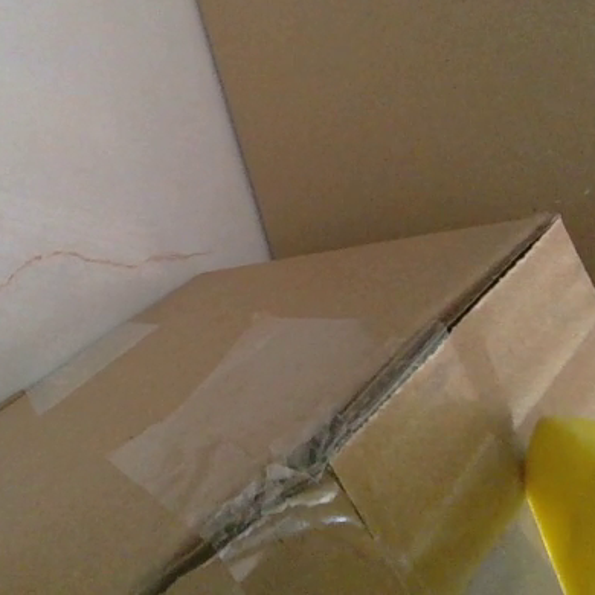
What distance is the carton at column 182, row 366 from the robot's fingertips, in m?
Looks like 0.052 m.

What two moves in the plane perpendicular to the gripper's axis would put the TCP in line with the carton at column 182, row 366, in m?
It's 0.009 m left and 0.021 m down in the gripper's frame.

